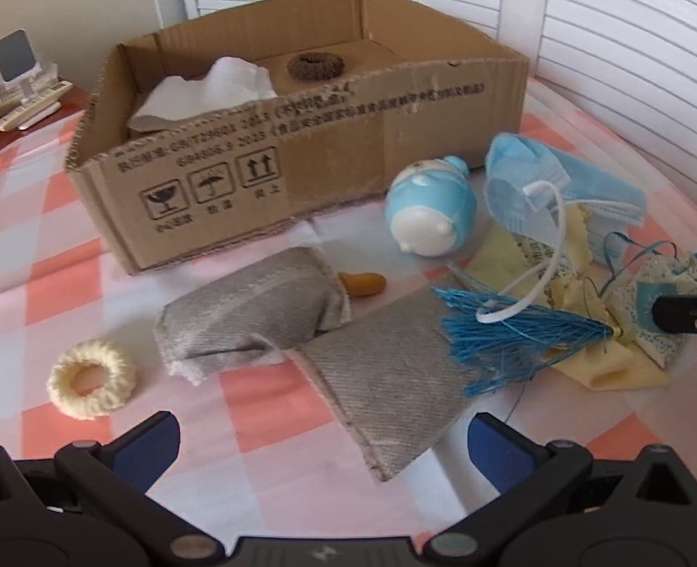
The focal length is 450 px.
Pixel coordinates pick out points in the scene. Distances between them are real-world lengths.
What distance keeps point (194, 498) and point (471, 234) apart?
0.191 m

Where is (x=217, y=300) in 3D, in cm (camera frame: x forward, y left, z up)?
(19.3, 5.9, -0.7)

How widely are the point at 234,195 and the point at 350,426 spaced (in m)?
0.127

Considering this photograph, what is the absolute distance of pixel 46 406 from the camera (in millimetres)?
177

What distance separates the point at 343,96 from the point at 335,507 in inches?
7.00

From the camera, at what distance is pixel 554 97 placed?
0.352 meters

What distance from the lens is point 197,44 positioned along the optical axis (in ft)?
1.174

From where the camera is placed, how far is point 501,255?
0.702 ft

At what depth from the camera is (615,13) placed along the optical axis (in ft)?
1.020

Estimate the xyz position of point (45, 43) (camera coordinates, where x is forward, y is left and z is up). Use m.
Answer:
(0.655, 0.611, 0.510)

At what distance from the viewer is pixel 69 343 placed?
20.2 cm

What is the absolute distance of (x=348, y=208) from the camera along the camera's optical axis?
25.4 cm

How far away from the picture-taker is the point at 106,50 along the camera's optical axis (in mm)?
778

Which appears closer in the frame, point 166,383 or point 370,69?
point 166,383

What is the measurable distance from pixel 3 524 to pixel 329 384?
5.13 inches

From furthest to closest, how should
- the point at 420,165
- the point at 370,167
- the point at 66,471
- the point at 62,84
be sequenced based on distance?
the point at 62,84 → the point at 370,167 → the point at 420,165 → the point at 66,471

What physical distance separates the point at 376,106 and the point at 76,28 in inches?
34.63

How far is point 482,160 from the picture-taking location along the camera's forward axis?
26.2cm

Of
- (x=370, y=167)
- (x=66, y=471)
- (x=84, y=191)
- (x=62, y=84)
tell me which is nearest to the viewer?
(x=66, y=471)

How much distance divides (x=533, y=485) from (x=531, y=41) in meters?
0.468

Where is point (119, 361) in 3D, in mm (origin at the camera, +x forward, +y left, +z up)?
(180, 104, -34)

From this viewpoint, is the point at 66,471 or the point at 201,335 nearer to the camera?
the point at 66,471

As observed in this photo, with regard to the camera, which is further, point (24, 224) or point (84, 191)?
point (24, 224)
